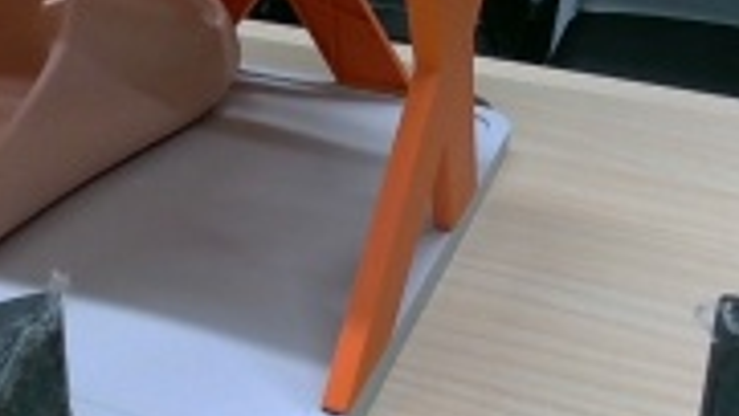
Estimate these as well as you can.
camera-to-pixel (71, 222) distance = 30.6 cm
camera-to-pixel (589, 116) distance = 44.6 cm
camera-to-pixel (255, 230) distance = 30.7 cm
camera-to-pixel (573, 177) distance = 38.4 cm
